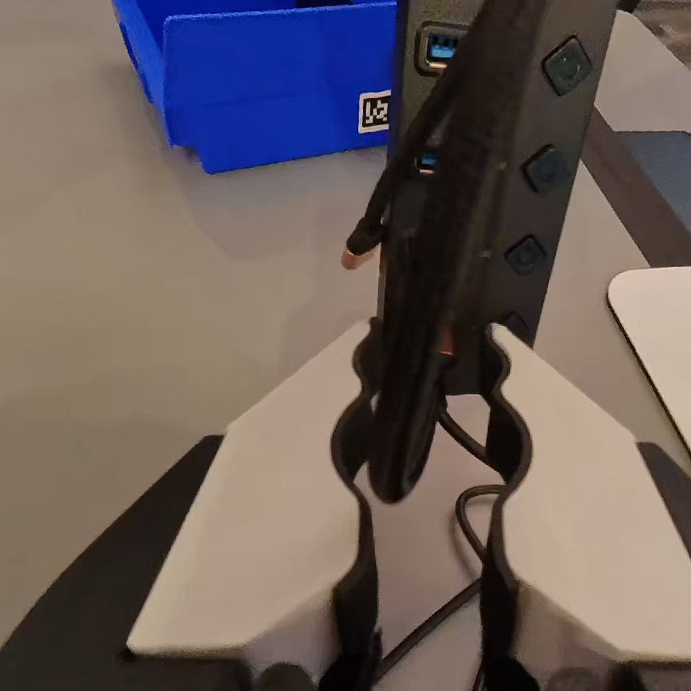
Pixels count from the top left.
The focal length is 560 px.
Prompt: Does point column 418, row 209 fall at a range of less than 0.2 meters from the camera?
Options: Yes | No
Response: Yes

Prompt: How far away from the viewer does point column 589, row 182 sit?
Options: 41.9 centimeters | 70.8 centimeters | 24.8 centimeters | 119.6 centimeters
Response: 41.9 centimeters

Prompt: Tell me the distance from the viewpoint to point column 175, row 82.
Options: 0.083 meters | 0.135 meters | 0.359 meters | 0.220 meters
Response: 0.359 meters

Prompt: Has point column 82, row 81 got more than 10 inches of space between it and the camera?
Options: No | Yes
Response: Yes

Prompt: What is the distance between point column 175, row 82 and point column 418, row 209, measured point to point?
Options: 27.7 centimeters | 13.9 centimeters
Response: 27.7 centimeters

